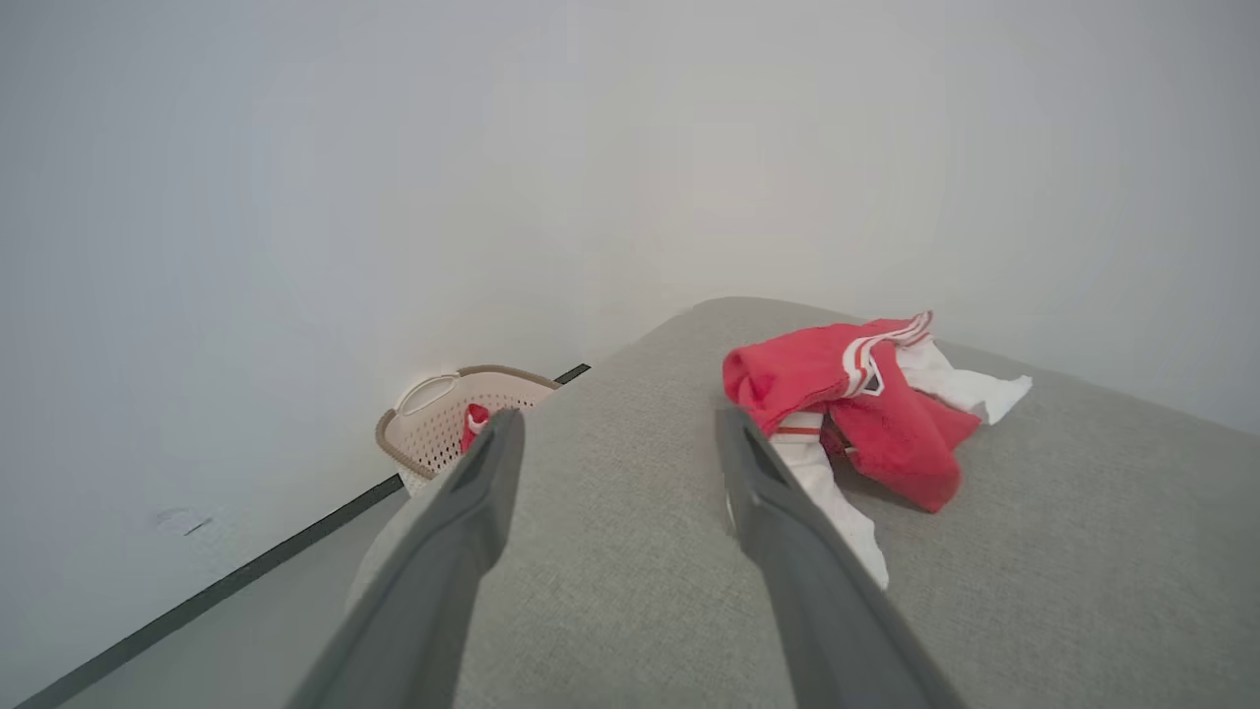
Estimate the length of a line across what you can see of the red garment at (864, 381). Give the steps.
True size ~ 11.9 cm
Edges: (775, 339), (971, 431)
Size in the image = sqrt((971 - 775)**2 + (431 - 339)**2) = 217 px
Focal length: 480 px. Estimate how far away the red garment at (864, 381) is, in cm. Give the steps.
Depth = focal length * true size / size in the image = 480 * 11.9 / 217 = 26.3 cm
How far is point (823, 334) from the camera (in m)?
0.311
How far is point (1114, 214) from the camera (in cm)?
45.4
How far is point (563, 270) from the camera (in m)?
0.949
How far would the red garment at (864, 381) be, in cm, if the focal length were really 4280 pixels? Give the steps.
Depth = focal length * true size / size in the image = 4280 * 11.9 / 217 = 234.7 cm
